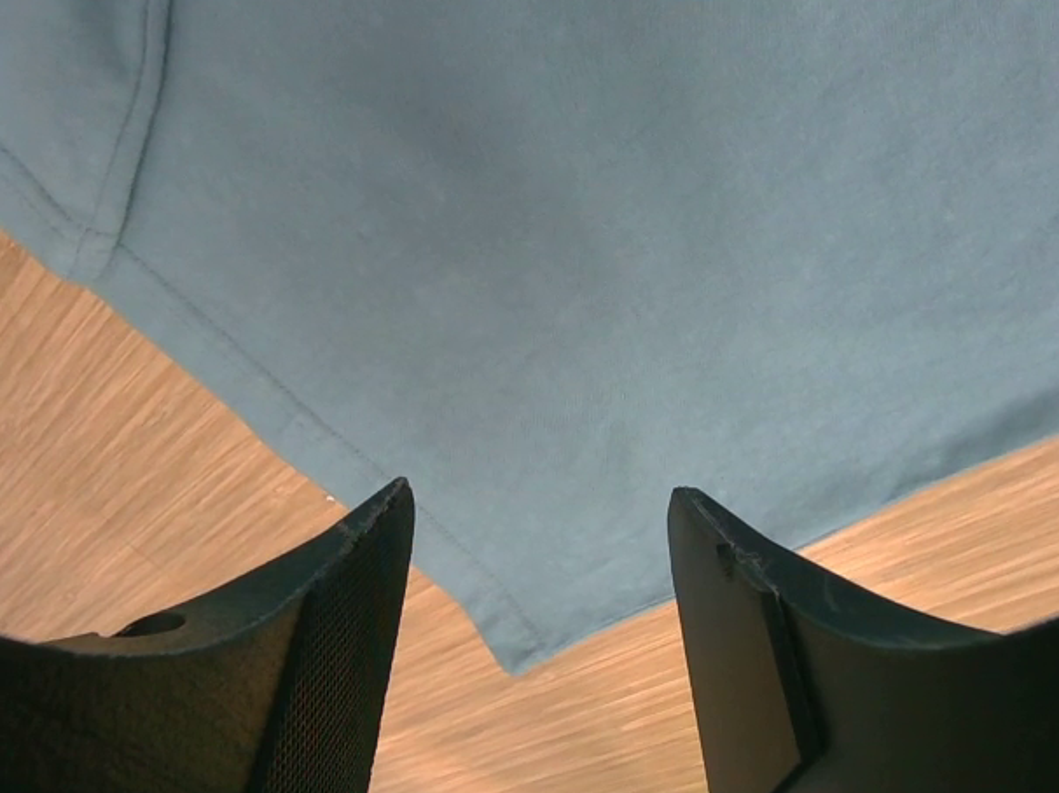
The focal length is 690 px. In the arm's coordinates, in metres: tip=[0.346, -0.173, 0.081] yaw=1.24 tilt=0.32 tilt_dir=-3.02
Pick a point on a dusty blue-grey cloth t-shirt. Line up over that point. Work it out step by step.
Dusty blue-grey cloth t-shirt: at (556, 257)
Where the gripper would land: (579, 349)
Error right in the picture ≈ -0.007 m
Error up in the picture ≈ 0.028 m
Picture right, in the arm's axes = (cos(yaw), sin(yaw)) = (cos(1.24), sin(1.24)) = (0.325, 0.946)
Picture up, in the arm's axes = (-sin(yaw), cos(yaw)) = (-0.946, 0.325)
Move = error right · picture right + error up · picture up = -0.007 · (0.325, 0.946) + 0.028 · (-0.946, 0.325) = (-0.029, 0.002) m
Target = tip + move = (0.346, -0.173) + (-0.029, 0.002) = (0.317, -0.171) m
Distance to move = √((-0.029)² + 0.002²) = 0.029 m
Lined up before moving (within 0.02 m)? 0.029 ≥ 0.02, so no
